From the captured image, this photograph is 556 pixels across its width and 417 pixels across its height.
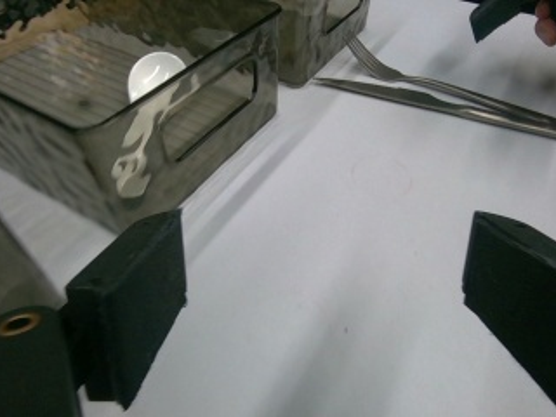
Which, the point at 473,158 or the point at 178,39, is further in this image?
the point at 178,39

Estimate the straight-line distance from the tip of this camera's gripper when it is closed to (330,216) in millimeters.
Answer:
110

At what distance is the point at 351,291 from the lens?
18.9cm

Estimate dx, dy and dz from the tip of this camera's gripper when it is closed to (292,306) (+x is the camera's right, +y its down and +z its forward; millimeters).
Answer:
(-7, 42, 72)

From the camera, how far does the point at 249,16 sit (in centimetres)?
25.5

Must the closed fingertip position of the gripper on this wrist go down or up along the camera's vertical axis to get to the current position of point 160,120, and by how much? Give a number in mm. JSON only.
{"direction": "up", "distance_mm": 47}

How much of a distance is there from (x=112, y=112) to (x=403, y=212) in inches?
8.63

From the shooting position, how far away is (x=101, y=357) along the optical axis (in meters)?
0.07

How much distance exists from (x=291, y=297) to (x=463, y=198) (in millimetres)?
129

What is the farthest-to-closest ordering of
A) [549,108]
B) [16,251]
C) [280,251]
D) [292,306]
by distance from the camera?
1. [549,108]
2. [280,251]
3. [292,306]
4. [16,251]

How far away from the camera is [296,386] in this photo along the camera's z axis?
0.16 m

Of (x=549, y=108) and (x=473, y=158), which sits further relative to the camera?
(x=549, y=108)

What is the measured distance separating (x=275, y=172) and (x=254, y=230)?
0.05 m

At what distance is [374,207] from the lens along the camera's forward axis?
0.739 ft

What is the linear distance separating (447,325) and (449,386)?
2.8 cm

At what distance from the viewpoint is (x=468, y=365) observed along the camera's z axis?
0.17 meters

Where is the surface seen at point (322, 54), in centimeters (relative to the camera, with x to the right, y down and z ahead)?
(3.8, -13.2, 32.0)

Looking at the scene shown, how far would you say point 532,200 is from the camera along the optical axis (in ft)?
0.76

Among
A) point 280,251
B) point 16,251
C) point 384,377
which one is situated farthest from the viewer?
point 280,251

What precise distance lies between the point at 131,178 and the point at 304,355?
0.378 feet

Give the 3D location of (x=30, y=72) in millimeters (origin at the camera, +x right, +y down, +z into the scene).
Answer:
(-207, -114, 319)

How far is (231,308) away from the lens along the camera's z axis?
0.18m

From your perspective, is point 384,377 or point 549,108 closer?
point 384,377

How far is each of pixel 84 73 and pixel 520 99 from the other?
365mm

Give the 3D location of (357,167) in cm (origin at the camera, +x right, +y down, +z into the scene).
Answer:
(5.3, -2.7, 24.8)

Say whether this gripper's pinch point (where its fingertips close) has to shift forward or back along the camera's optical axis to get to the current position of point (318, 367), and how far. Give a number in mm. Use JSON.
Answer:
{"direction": "forward", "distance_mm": 53}

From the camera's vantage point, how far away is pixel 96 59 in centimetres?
33.2
